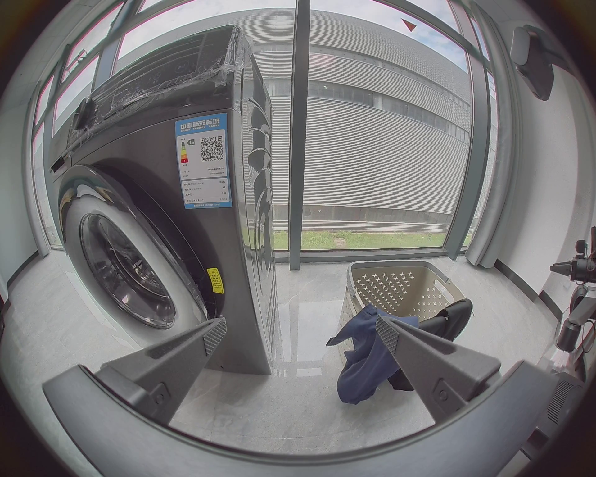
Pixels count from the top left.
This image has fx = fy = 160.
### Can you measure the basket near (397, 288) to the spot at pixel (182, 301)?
69.3 cm

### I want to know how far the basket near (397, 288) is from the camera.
57.4 cm

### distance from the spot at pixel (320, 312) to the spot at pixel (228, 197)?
71.6 cm

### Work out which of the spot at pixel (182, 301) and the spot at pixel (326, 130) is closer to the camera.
the spot at pixel (182, 301)

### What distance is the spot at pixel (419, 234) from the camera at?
117.9 cm

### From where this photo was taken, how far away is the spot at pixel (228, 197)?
18.1 cm

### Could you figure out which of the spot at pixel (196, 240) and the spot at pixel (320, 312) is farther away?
the spot at pixel (320, 312)

